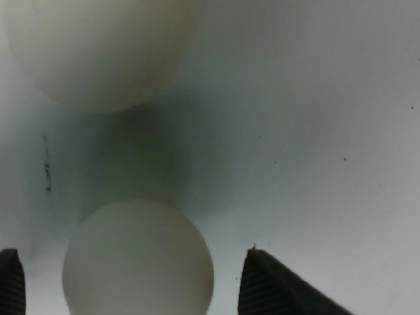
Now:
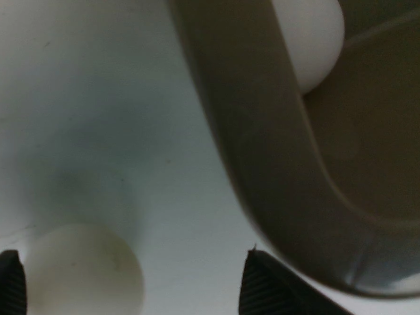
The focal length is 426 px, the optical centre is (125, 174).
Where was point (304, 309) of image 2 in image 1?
on the gripper
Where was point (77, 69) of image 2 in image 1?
out of view
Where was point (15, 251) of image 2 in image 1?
on the gripper
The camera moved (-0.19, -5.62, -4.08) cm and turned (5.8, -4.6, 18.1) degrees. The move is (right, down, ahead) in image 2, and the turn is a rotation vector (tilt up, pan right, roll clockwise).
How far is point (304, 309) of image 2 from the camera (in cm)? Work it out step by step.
Match in image 1: it moves with the camera, so can't triangulate
Estimated depth ≈ 8.6 cm
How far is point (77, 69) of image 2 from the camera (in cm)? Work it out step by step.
Match in image 1: out of view, so can't triangulate
Estimated depth ≈ 14.8 cm
